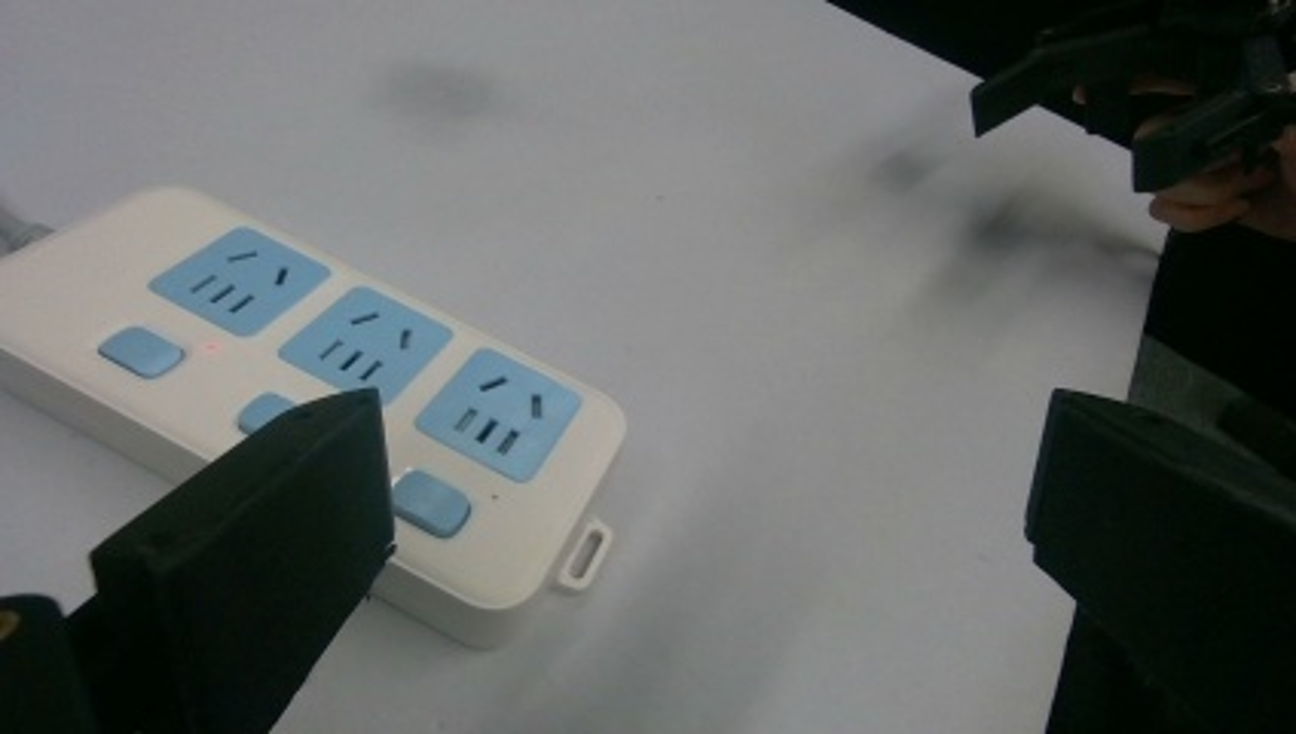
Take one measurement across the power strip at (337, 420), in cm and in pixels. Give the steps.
Physical size: about 17.5 cm
Edge pixels: (13, 258), (603, 553)
Apparent size = sqrt((603 - 13)^2 + (553 - 258)^2) = 660 px
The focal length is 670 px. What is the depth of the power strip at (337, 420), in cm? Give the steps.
Depth = focal length * physical size / apparent size = 670 * 17.5 / 660 = 17.8 cm
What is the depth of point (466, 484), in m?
0.162
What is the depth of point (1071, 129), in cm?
49.9
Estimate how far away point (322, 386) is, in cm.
17.0
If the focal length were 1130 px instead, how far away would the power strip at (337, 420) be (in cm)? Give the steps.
Depth = focal length * physical size / apparent size = 1130 * 17.5 / 660 = 30.0 cm
